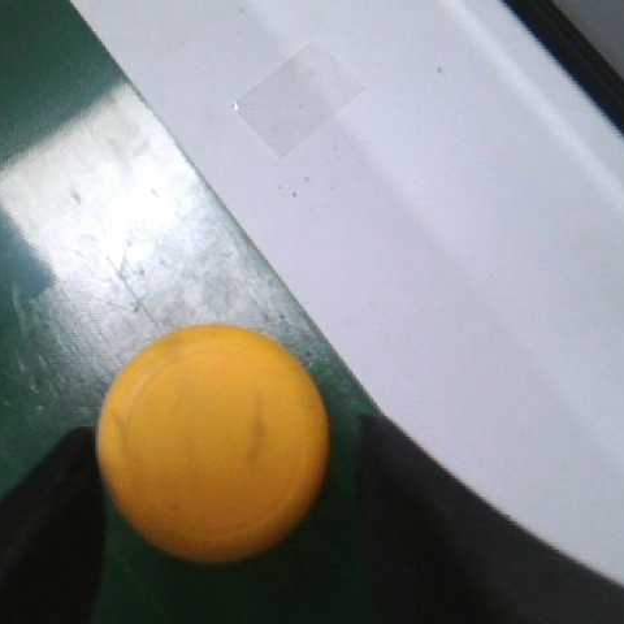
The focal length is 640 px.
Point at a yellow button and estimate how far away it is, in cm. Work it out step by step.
Location: (213, 442)
Edge pixels: (131, 524), (295, 360)
Size in the image = √((295 − 131)² + (524 − 360)²) = 232 px
Actual size ≈ 4.0 cm
Distance = focal length × actual size / size in the image = 640 × 4.0 / 232 = 11.0 cm
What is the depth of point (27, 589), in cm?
7.4
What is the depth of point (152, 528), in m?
0.11
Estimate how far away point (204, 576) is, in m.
0.17
